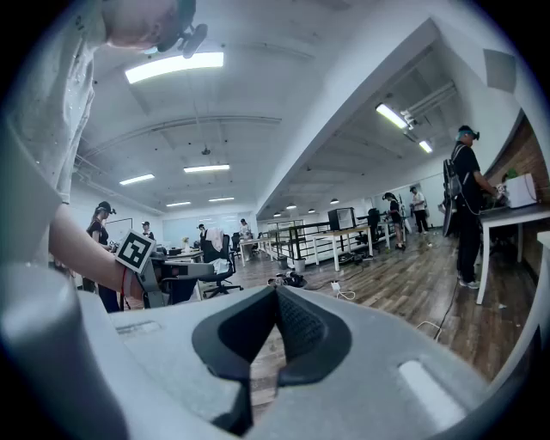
How distant is the spot at [234, 131] from the spot at [248, 111] (meters)?
Answer: Approx. 0.81 meters
In the actual world, the spot at [281, 115] is how far from the spot at [376, 263] (meters)?
Answer: Approx. 3.84 meters
The spot at [205, 133] and the spot at [279, 122]: distance (meters)?
Answer: Approx. 1.91 meters
Depth estimate for the spot at [248, 111], please. Use meters.
Answer: Approx. 2.25 meters
depth from camera for the spot at [281, 115]
Use meters.
Answer: Approx. 2.47 meters
